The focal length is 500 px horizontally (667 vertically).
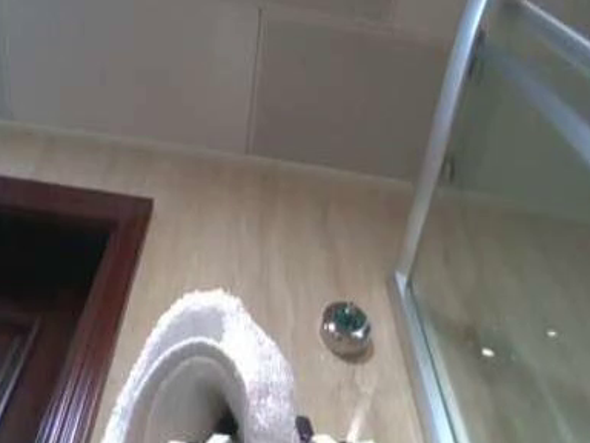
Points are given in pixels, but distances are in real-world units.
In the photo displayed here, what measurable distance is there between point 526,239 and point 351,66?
1.871 feet

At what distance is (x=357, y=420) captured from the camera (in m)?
0.76

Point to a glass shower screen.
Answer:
(570, 351)

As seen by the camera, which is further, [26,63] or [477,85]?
[26,63]

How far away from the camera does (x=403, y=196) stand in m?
1.25

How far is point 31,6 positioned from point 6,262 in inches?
17.23

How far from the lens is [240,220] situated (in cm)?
106.7

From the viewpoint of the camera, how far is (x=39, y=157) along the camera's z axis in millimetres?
1099

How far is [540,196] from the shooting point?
2.179ft

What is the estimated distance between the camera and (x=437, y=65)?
1.17 meters

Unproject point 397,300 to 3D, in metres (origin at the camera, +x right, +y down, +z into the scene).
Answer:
(0.187, 0.112, 0.951)

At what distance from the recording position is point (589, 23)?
1.07m

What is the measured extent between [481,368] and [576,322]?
213 millimetres

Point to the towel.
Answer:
(202, 357)

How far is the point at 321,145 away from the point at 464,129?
1.416 feet

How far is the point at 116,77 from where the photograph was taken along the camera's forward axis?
1.14 m

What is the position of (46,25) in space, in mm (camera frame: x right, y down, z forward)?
(-563, -333, 1089)
